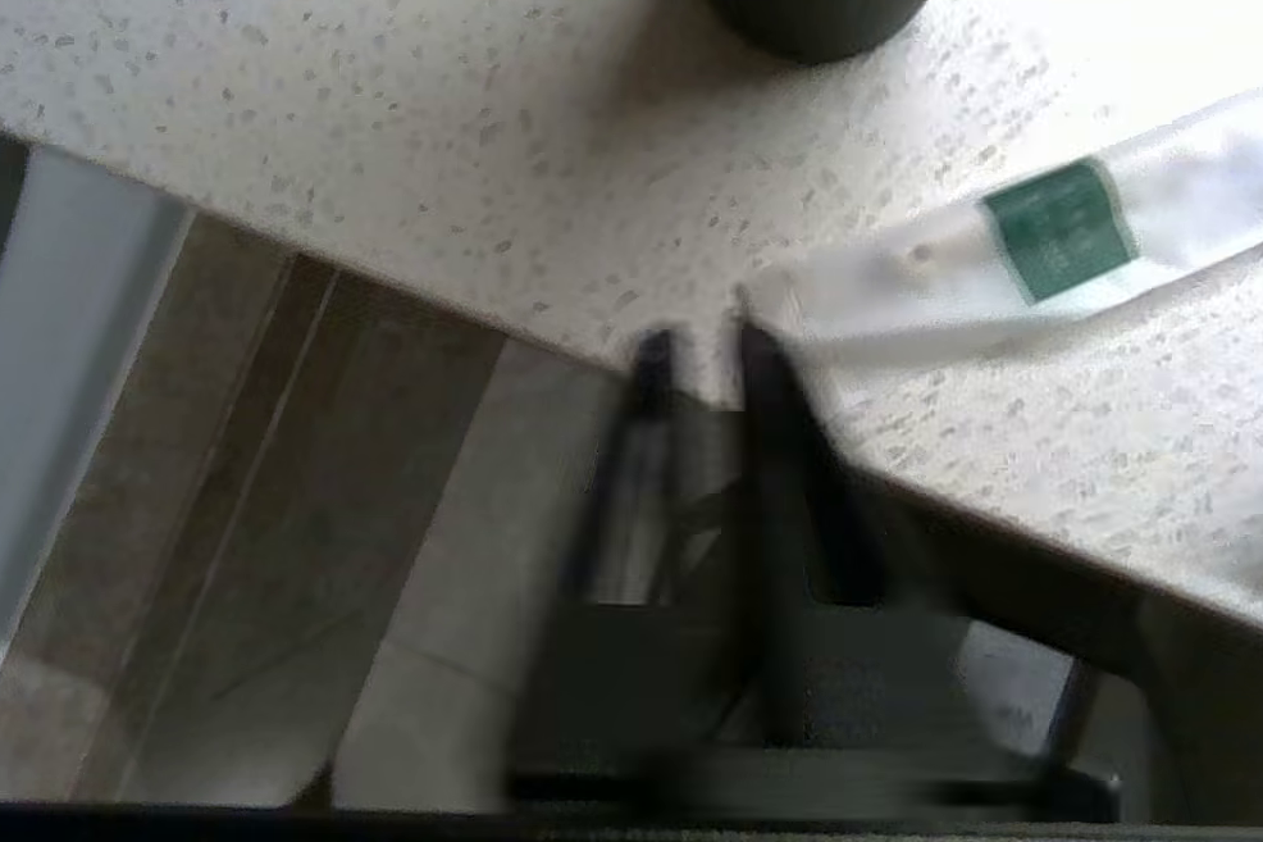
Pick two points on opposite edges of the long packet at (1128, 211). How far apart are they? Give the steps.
Physical size: about 3.4 cm
Edges: (1103, 150), (1159, 286)
Size in pixels = sqrt((1159 - 1103)^2 + (286 - 150)^2) = 147 px
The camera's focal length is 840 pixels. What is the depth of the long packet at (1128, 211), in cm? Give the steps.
Distance from the camera = focal length * physical size / size in pixels = 840 * 3.4 / 147 = 19.4 cm
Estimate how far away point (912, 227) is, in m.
0.197
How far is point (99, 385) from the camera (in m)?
0.448
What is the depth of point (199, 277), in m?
0.459
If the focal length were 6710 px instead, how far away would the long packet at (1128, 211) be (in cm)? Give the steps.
Distance from the camera = focal length * physical size / size in pixels = 6710 * 3.4 / 147 = 155.2 cm
